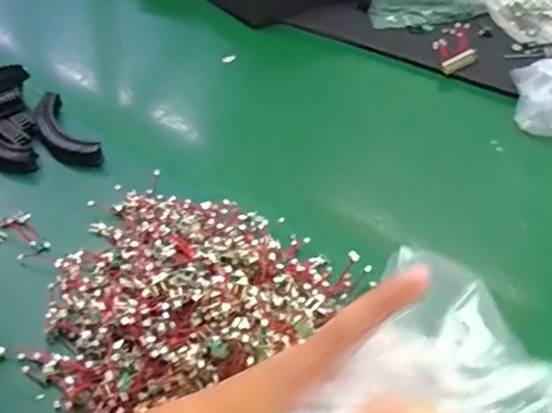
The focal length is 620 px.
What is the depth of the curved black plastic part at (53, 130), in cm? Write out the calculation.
Endpoints: (40, 97), (99, 167)
Physical size: about 11.0 cm
Size in the image = sqrt((99 - 40)^2 + (167 - 97)^2) = 92 px
Distance = focal length * physical size / size in the image = 620 * 11.0 / 92 = 74.1 cm
